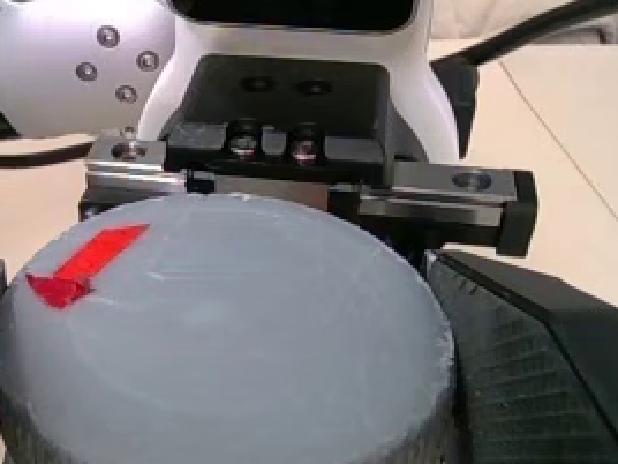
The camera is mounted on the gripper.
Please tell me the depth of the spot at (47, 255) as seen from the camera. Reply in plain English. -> Close to 100 millimeters.
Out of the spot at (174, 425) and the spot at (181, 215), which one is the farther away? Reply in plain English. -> The spot at (181, 215).
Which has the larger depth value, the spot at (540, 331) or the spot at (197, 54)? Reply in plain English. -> The spot at (197, 54) is more distant.
